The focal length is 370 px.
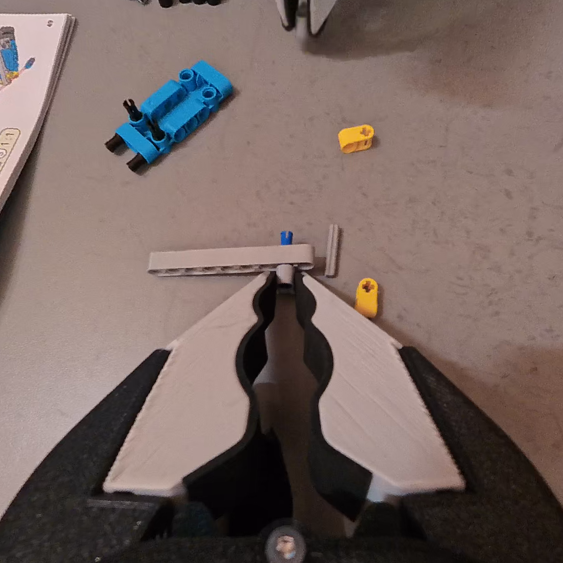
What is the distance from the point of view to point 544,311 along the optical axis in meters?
0.147

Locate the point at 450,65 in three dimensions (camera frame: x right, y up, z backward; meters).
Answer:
(0.085, 0.106, -0.191)

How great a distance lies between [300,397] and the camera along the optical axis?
142 millimetres

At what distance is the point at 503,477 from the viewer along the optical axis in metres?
0.061

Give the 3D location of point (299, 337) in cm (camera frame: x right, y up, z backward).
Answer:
(0.8, -2.4, -15.0)

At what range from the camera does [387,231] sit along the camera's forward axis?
16.4cm

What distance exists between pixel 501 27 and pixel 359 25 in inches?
2.84

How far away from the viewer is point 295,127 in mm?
185

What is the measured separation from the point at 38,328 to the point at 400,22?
231 millimetres

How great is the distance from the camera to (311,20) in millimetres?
179

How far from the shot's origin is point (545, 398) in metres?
0.136

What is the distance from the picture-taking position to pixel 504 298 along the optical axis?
5.91 inches

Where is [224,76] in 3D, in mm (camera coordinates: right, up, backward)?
(-28, 102, -197)

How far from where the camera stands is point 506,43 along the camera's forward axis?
0.635 feet
